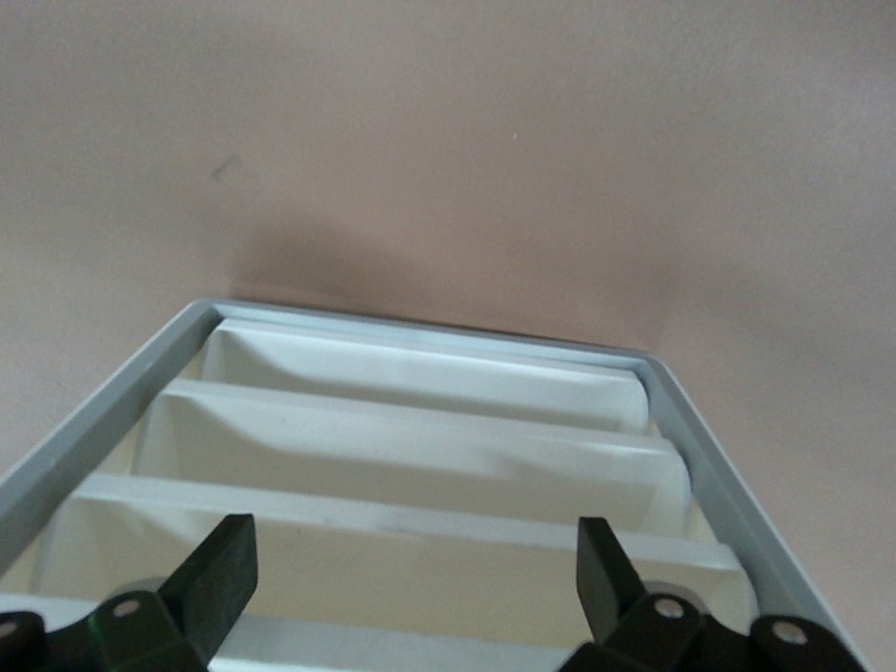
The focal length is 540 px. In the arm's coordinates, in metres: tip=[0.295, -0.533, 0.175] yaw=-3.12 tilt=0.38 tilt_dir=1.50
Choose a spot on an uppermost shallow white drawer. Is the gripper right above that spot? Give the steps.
Uppermost shallow white drawer: at (427, 375)
Going straight down, the gripper lands at: (445, 307)
Gap right in the picture ≈ -0.011 m
Gap up in the picture ≈ -0.033 m
Picture right, in the arm's axes = (cos(yaw), sin(yaw)) = (cos(-3.12), sin(-3.12)) = (-1.000, -0.022)
Picture up, in the arm's axes = (-sin(yaw), cos(yaw)) = (0.022, -1.000)
Move = gap right × picture right + gap up × picture up = -0.011 × (-1.000, -0.022) + (-0.033) × (0.022, -1.000) = (0.010, 0.033) m
Goal = tip + move = (0.295, -0.533) + (0.010, 0.033) = (0.305, -0.500) m
Length of the move = √(0.010² + 0.033²) = 0.034 m
Lined up (within 0.02 m)? 0.034 ≥ 0.02, so no
